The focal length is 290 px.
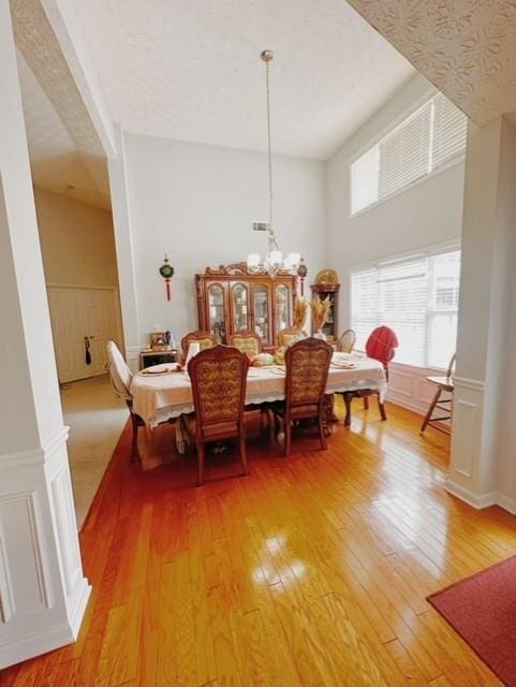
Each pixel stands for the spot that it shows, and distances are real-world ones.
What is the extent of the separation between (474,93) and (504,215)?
70 centimetres

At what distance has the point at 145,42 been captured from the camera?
2.79 metres

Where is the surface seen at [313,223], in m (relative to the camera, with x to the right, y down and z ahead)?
(1.04, -2.24, 5.44)

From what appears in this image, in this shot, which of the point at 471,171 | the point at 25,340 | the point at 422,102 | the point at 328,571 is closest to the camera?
the point at 25,340

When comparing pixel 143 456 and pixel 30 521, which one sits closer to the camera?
pixel 30 521

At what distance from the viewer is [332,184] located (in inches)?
209

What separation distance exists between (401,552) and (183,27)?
443 cm

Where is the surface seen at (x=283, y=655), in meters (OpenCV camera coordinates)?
(0.10, 1.26, 1.17)

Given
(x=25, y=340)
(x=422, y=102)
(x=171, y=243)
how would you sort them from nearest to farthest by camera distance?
(x=25, y=340)
(x=422, y=102)
(x=171, y=243)

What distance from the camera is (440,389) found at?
114 inches

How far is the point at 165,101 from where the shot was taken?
12.0 ft

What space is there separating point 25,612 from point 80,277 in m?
6.52

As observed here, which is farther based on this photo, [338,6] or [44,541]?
[338,6]

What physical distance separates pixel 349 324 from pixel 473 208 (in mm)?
3295

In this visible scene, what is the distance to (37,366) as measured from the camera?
3.77ft

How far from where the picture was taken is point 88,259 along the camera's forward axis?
6523mm

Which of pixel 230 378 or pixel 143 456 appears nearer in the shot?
pixel 230 378

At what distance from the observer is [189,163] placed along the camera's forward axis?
4617 millimetres

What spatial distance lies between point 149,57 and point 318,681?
188 inches

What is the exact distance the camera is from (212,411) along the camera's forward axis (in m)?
2.29

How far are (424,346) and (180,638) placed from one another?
3.65m

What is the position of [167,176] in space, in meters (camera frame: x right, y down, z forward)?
(-1.41, -2.60, 4.53)

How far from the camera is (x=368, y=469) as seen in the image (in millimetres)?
2488
